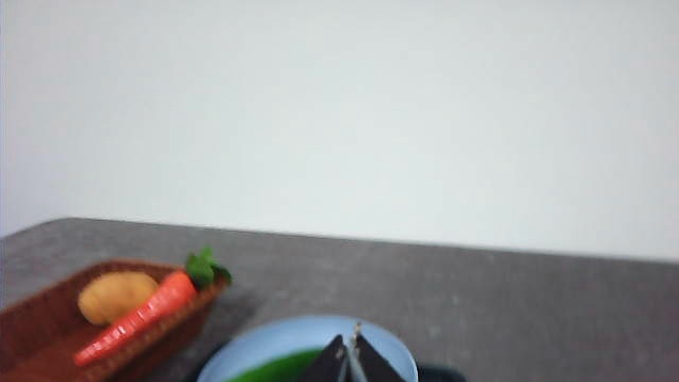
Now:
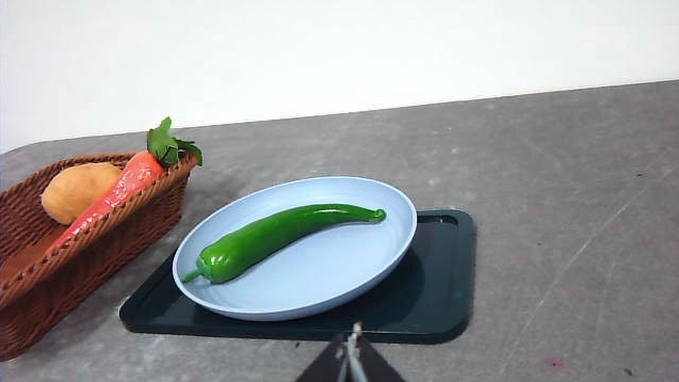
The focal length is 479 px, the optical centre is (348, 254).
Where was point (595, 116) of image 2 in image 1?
[582, 287]
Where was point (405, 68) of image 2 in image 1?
[418, 212]
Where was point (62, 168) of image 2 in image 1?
[101, 270]
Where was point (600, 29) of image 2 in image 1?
[592, 208]
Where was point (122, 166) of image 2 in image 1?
[157, 279]
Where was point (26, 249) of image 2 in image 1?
[55, 344]
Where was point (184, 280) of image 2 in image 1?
out of view
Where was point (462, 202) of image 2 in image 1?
[458, 358]
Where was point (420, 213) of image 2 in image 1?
[421, 367]
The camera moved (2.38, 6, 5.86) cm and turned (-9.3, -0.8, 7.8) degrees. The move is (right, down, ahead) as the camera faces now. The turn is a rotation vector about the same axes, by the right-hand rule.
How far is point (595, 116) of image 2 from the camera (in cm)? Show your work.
Match in image 1: (582, 287)
Lens distortion: small
Corrected for the turn = (582, 287) rotated by (9.3, 0.8, -7.8) degrees = (589, 176)
Shift in y = 176 − 116 = 60 px
Pixels from centre = 176 − 254 = -78 px
Depth = (focal length × move down − pixels from centre × move ahead) / shift = (479 × 6 − (-78) × 5.86) / 60 = (2874 − (-457.08)) / 60 = 3331.08 / 60 = 55.5 cm
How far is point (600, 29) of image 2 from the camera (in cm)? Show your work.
Match in image 1: (592, 208)
Lens distortion: small
Corrected for the turn = (592, 208) rotated by (9.3, 0.8, -7.8) degrees = (595, 92)
Shift in y = 92 − 29 = 63 px
Pixels from centre = 92 − 254 = -162 px
Depth = (focal length × move down − pixels from centre × move ahead) / shift = (479 × 6 − (-162) × 5.86) / 63 = (2874 − (-949.32)) / 63 = 3823.32 / 63 = 60.7 cm
